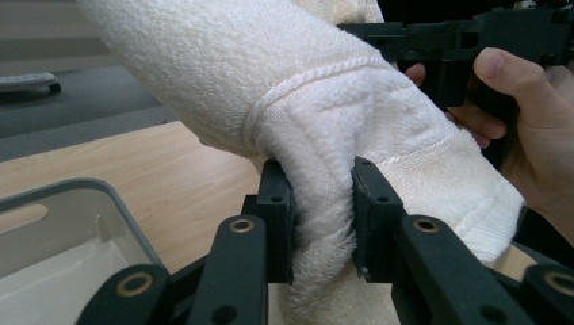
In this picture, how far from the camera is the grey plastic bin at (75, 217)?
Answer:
31.2cm.
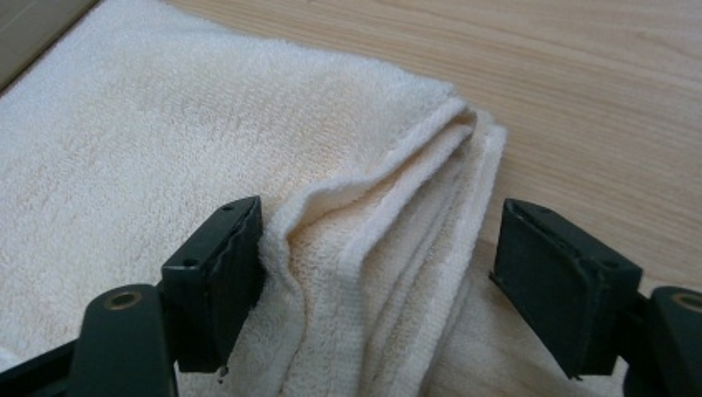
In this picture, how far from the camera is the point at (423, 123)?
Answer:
8.6cm.
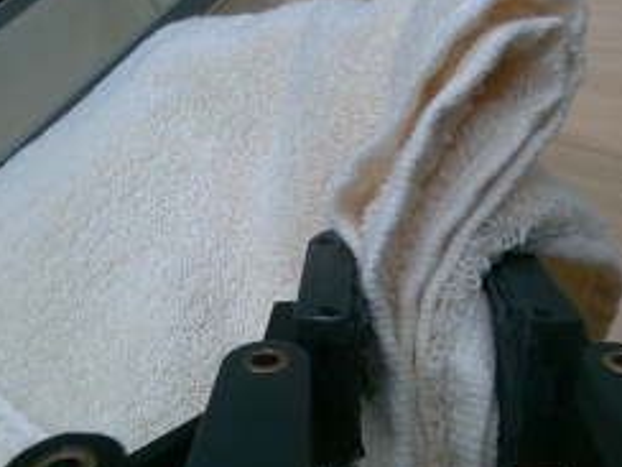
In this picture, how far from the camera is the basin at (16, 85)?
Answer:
42.5cm.
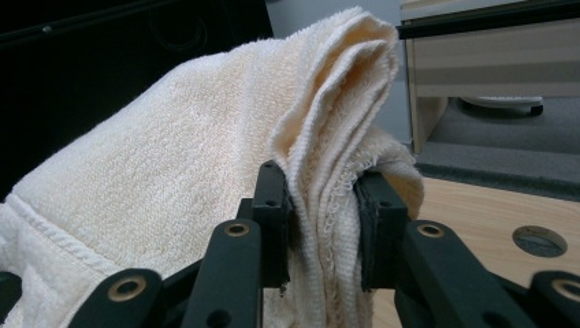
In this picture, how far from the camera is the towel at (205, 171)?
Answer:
12.5cm.
